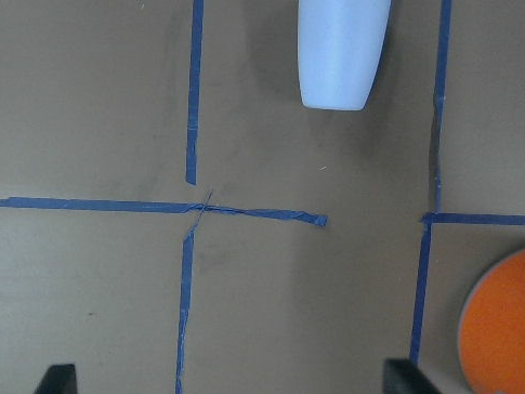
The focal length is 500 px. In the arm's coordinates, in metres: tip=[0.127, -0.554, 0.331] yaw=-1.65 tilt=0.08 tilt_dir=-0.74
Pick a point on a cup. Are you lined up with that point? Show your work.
Cup: pixel (342, 7)
Where the gripper would land: (189, 236)
Error right in the picture ≈ 0.124 m
Error up in the picture ≈ 0.193 m
Picture right, in the arm's axes = (cos(yaw), sin(yaw)) = (cos(-1.65), sin(-1.65)) = (-0.079, -0.997)
Picture up, in the arm's axes = (-sin(yaw), cos(yaw)) = (0.997, -0.079)
Move = error right * picture right + error up * picture up = 0.124 * (-0.079, -0.997) + 0.193 * (0.997, -0.079) = (0.183, -0.139) m
Goal = tip + move = (0.127, -0.554) + (0.183, -0.139) = (0.310, -0.693) m
Length of the move = sqrt(0.183^2 + (-0.139)^2) = 0.230 m
Lined up (within 0.02 m)? 0.230 >= 0.02, so no
